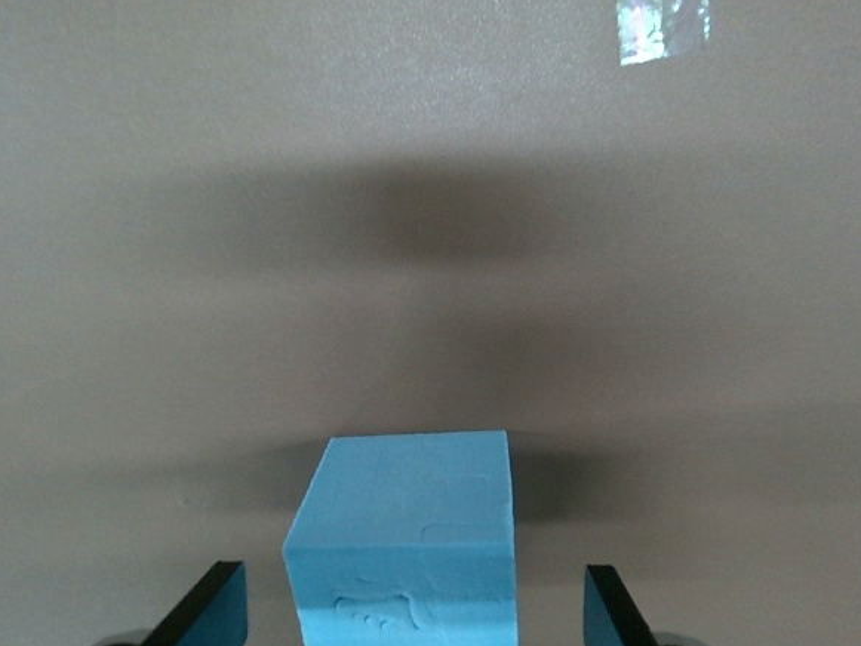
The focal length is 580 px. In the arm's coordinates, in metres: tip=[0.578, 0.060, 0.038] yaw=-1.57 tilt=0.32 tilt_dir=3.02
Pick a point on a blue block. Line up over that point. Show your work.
Blue block: at (405, 583)
Going straight down, the gripper lands at: (417, 576)
Gap right in the image ≈ -0.001 m
Gap up in the image ≈ 0.016 m
Image right, in the arm's axes = (cos(yaw), sin(yaw)) = (cos(-1.57), sin(-1.57)) = (0.001, -1.000)
Image up, in the arm's axes = (-sin(yaw), cos(yaw)) = (1.000, 0.001)
Move = gap right × image right + gap up × image up = -0.001 × (0.001, -1.000) + 0.016 × (1.000, 0.001) = (0.016, 0.001) m
Target = tip + move = (0.578, 0.060) + (0.016, 0.001) = (0.594, 0.061) m
Distance to move = √(0.016² + 0.001²) = 0.016 m
Lined up before moving (within 0.02 m)? 0.016 < 0.02, so yes
